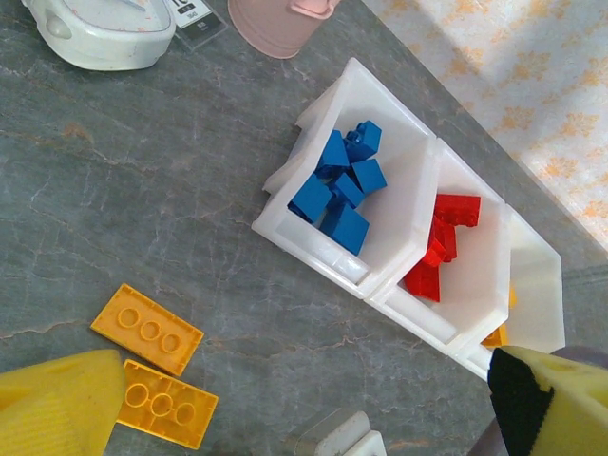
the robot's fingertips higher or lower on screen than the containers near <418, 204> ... Lower
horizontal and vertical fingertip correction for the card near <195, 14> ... Left 10 cm, then up 10 cm
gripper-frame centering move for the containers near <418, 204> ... Right 10 cm, then down 5 cm
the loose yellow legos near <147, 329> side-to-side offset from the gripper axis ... Left 10 cm
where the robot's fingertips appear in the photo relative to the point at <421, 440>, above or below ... Above
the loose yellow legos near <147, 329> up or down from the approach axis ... Down
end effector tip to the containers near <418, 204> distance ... 27 cm
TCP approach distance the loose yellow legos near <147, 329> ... 12 cm
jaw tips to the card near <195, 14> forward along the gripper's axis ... 32 cm
